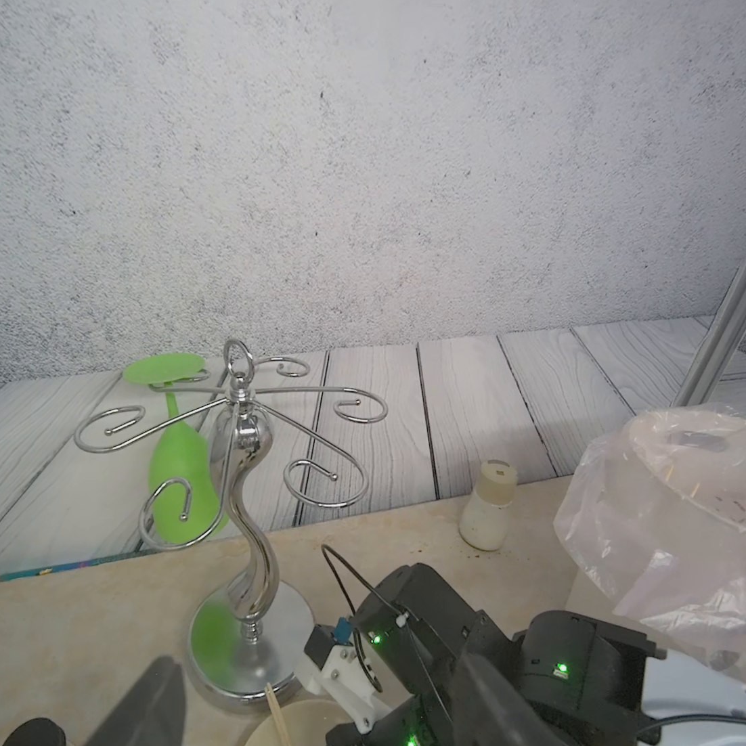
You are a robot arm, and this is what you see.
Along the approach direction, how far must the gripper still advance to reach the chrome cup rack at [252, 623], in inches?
10.6 inches

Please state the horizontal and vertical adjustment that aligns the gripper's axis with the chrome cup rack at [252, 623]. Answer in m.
left: 0.056 meters, down: 0.309 meters

